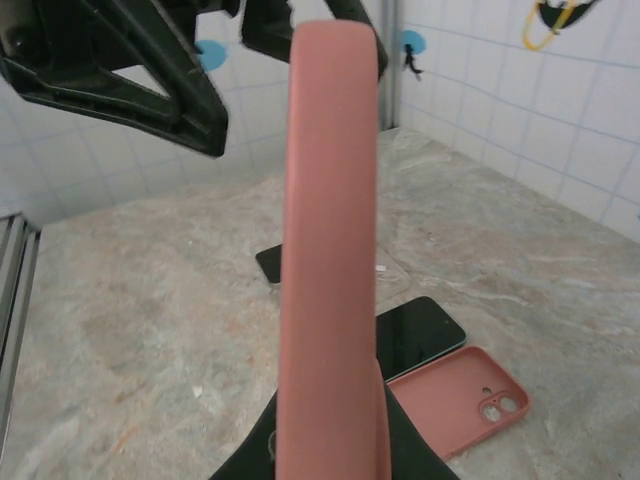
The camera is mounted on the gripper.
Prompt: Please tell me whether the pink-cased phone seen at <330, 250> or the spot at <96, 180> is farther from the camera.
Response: the spot at <96, 180>

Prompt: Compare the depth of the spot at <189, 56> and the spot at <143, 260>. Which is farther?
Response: the spot at <143, 260>

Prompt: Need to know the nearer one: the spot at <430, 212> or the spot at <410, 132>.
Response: the spot at <430, 212>

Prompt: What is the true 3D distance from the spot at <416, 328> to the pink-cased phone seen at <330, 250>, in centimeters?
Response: ~37.2 cm

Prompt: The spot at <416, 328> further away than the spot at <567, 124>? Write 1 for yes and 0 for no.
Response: 0

